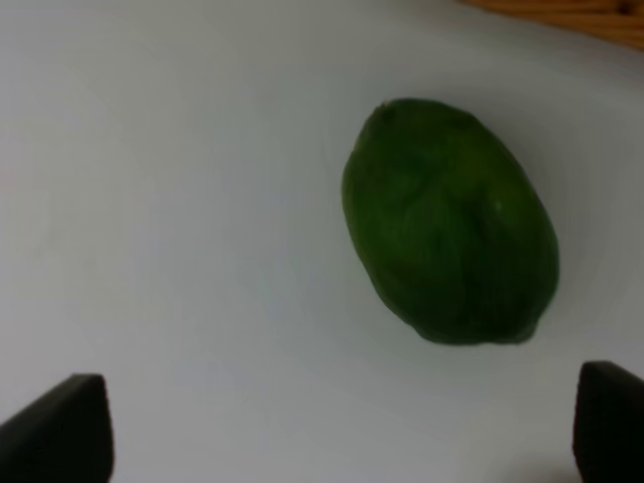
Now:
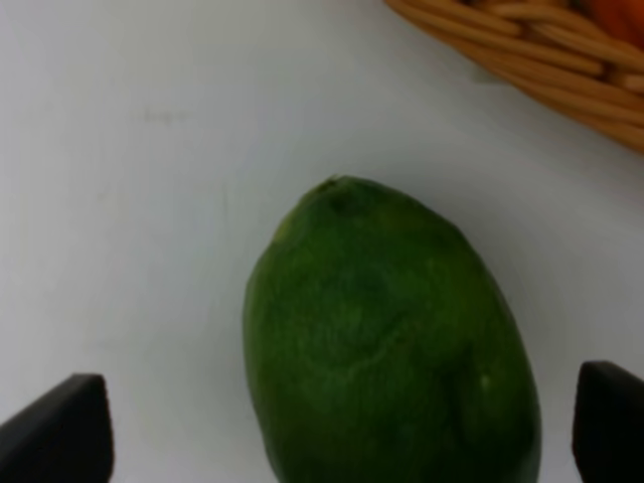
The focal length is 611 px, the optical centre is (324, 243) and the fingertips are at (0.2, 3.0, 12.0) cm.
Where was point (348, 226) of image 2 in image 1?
[394, 129]
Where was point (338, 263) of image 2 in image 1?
[390, 151]
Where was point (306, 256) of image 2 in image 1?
[370, 153]
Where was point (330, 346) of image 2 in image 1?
[393, 201]
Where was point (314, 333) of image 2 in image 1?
[382, 196]
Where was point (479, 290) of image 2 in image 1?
[489, 147]
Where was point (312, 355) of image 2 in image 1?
[383, 210]
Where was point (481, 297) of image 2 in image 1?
[491, 151]
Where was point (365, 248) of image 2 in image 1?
[406, 138]
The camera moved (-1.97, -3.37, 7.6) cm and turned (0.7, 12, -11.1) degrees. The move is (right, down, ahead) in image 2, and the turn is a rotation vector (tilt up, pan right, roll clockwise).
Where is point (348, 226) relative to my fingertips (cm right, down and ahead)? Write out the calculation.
In image 1: (394, 129)
Lens distortion: small
Corrected for the turn = (394, 129) rotated by (-0.7, -12, 11.1) degrees = (286, 140)
Shift in y = 140 - 226 = -86 px
Pixels from centre = 140 - 243 = -103 px
Depth = (focal length × move down - pixels from centre × move ahead) / shift = (611 × (-3.37) - (-103) × 7.6) / (-86) = (-2059.07 - (-782.8)) / (-86) = -1276.27 / (-86) = 14.8 cm
Right of the camera = (x - centre x) × depth / focal length = (348 - 324) × 14.8 / 611 = 0.6 cm
Down from the camera = (y - centre y) × depth / focal length = (226 - 243) × 14.8 / 611 = -0.4 cm
From the fingertips = (right, down, depth) - fingertips = (0.6, -0.4, 14.8) - (0.2, 3.0, 12.0) = (0.4, -3.4, 2.8) cm
Between the fingers? no
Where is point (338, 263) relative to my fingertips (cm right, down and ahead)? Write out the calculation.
In image 1: (390, 151)
Lens distortion: small
Corrected for the turn = (390, 151) rotated by (-0.7, -12, 11.1) degrees = (278, 161)
Shift in y = 161 - 263 = -102 px
Pixels from centre = 161 - 243 = -82 px
Depth = (focal length × move down - pixels from centre × move ahead) / shift = (611 × (-3.37) - (-82) × 7.6) / (-102) = (-2059.07 - (-623.2)) / (-102) = -1435.87 / (-102) = 14.1 cm
Right of the camera = (x - centre x) × depth / focal length = (338 - 324) × 14.1 / 611 = 0.3 cm
Down from the camera = (y - centre y) × depth / focal length = (263 - 243) × 14.1 / 611 = 0.5 cm
From the fingertips = (right, down, depth) - fingertips = (0.3, 0.5, 14.1) - (0.2, 3.0, 12.0) = (0.1, -2.5, 2.1) cm
Between the fingers? no
